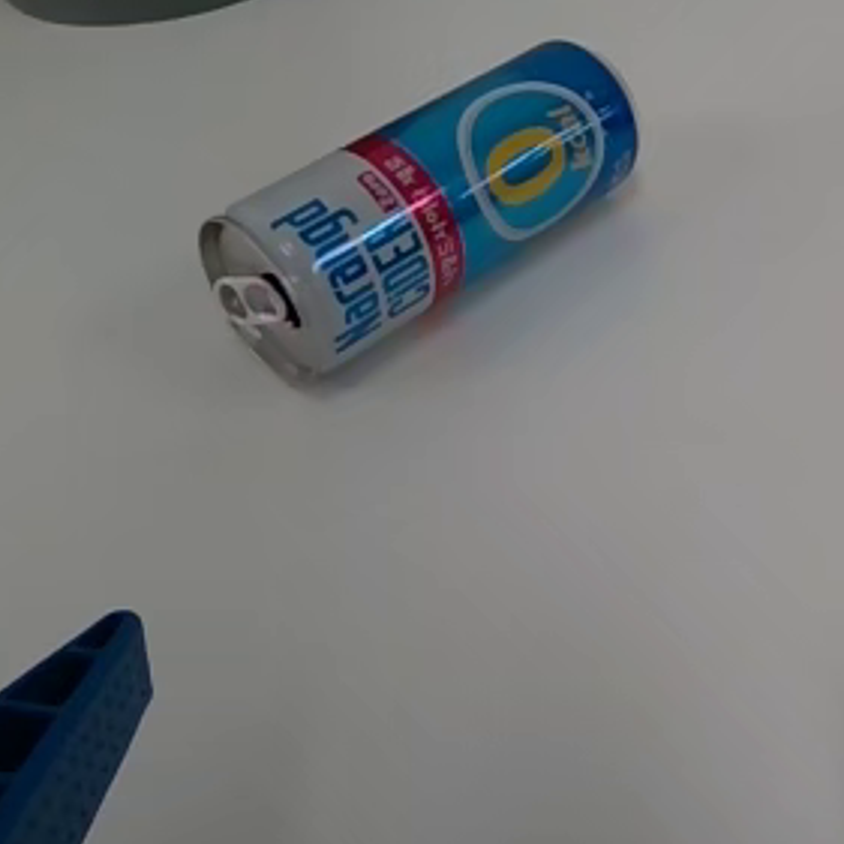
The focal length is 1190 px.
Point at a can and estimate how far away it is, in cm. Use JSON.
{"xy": [343, 253], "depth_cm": 30.9}
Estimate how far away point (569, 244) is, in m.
0.379
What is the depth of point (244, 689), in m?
0.257
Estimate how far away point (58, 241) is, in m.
0.393
